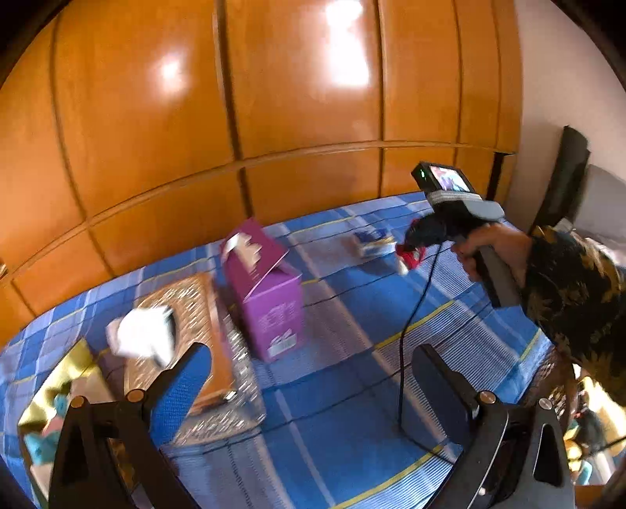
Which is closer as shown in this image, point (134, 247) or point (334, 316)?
point (334, 316)

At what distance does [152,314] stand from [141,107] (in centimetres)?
41.4

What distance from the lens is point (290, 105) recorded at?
426mm

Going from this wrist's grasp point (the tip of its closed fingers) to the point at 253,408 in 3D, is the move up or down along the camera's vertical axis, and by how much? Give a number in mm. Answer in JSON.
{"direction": "down", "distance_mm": 86}

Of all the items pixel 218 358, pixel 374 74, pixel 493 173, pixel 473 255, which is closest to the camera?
pixel 218 358

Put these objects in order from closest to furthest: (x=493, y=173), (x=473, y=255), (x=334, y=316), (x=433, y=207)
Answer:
(x=473, y=255)
(x=433, y=207)
(x=334, y=316)
(x=493, y=173)

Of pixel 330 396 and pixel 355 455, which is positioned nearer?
pixel 355 455

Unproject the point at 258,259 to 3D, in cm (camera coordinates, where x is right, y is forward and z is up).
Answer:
(-5.0, 22.5, 1.4)

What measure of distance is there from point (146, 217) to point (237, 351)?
407 millimetres

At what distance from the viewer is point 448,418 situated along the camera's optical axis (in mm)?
65

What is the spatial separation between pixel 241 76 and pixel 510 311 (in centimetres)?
66.6

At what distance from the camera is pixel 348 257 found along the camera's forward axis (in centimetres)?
44.9

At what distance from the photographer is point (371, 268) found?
41.9 cm

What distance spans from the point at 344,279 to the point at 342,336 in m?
0.116

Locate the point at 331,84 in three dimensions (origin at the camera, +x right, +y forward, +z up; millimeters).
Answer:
(46, 426, 433)

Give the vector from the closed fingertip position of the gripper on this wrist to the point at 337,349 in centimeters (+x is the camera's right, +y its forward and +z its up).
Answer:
(3.3, 16.8, -6.3)

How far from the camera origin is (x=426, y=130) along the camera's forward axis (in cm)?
60.1

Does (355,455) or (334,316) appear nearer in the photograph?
(355,455)

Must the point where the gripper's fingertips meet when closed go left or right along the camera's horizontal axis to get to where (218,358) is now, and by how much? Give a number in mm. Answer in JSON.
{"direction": "left", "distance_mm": 76}

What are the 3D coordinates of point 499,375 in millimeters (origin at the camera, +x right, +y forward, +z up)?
(251, 227, -136)

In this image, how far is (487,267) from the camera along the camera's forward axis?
0.215m

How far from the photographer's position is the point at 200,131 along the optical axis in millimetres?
383

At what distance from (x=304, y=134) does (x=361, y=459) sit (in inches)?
23.14

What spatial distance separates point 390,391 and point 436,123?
785 mm

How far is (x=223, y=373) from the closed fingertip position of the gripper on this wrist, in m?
0.092

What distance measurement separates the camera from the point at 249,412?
0.602ft

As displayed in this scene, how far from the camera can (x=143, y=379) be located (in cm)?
16.2
